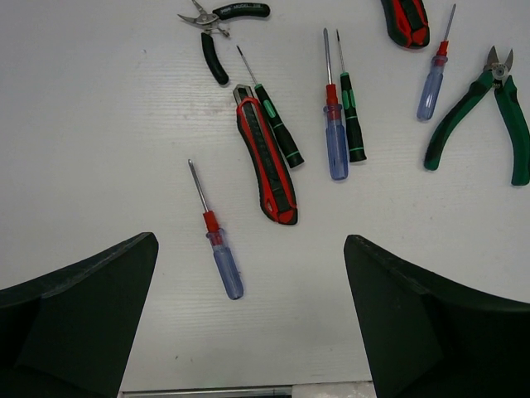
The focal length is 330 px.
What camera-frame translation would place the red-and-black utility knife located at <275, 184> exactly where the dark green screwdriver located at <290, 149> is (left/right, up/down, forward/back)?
0.016 m right, 0.037 m up and 0.001 m forward
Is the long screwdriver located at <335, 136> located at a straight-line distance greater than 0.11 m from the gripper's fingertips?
Yes
